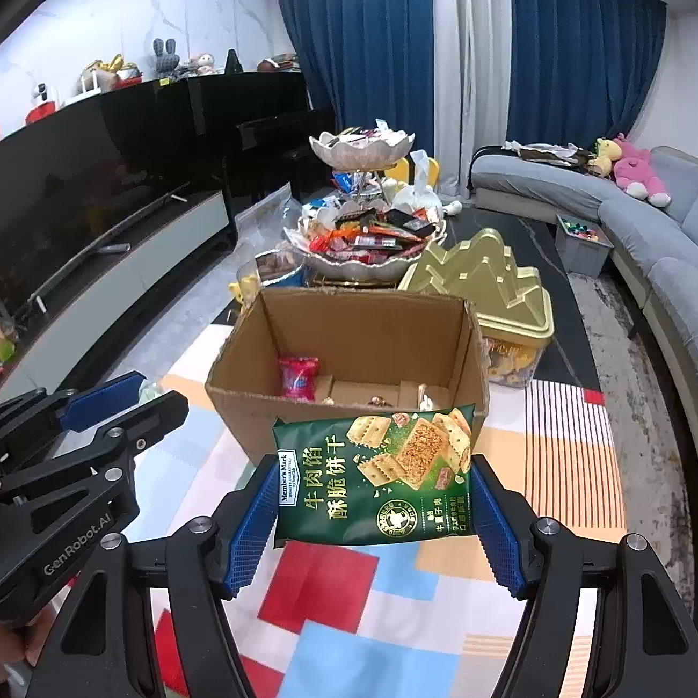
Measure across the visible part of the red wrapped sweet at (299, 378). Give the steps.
True size ~ 4.5 cm
Endpoints: (280, 377), (316, 379)
Size in pixels = sqrt((316 - 280)**2 + (379 - 377)**2) = 36 px
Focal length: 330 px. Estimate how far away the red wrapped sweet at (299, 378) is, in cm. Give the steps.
Distance = focal length * true size / size in pixels = 330 * 4.5 / 36 = 41.2 cm
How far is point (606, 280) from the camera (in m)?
1.39
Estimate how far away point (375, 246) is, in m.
0.49
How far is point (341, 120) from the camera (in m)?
2.03
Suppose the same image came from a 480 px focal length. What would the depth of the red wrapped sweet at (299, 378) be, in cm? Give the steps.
Distance = focal length * true size / size in pixels = 480 * 4.5 / 36 = 60.0 cm
